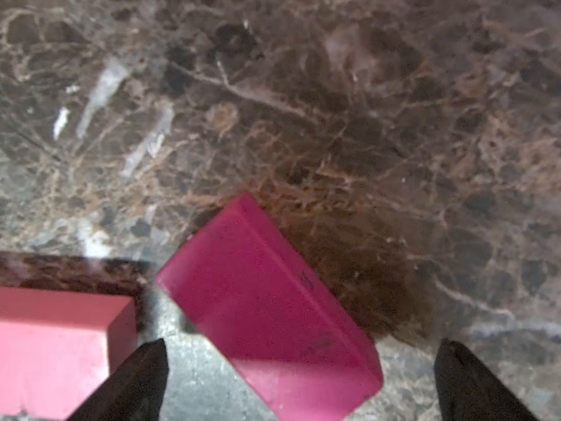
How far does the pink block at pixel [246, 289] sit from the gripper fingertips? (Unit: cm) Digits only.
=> 2.6
